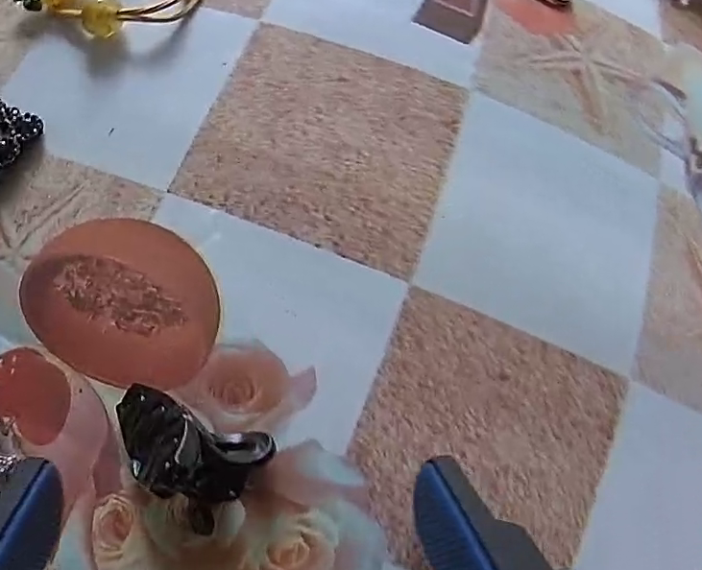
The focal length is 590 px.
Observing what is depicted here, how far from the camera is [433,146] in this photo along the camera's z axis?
0.158 m

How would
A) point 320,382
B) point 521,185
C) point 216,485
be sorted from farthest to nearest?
point 521,185 → point 320,382 → point 216,485

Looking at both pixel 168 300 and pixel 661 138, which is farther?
pixel 661 138

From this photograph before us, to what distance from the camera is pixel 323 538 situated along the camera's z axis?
4.95 inches

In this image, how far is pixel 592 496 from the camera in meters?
0.136

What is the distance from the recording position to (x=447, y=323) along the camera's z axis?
0.472 feet

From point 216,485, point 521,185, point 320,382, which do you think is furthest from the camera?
point 521,185

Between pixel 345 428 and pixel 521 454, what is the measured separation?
45 millimetres

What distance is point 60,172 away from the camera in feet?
0.474

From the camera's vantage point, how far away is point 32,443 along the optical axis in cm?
12.3

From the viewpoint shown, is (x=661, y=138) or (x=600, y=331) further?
(x=661, y=138)

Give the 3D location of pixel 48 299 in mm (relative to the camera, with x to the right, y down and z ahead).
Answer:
(-75, 3, 134)

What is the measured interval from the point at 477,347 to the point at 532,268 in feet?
0.089

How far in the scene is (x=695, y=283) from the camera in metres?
0.157

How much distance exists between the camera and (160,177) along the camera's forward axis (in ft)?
0.482

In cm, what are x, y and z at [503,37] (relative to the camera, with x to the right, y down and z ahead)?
(5.1, -7.8, 17.4)

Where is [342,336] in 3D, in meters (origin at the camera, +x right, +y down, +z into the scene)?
(-0.002, 0.012, 0.140)

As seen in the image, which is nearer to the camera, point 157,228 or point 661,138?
point 157,228

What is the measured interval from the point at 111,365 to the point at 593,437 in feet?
0.400

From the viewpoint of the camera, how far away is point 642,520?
0.135 metres

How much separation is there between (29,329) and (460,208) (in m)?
0.115

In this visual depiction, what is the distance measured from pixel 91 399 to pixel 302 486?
54 mm

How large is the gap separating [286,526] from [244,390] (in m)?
0.033
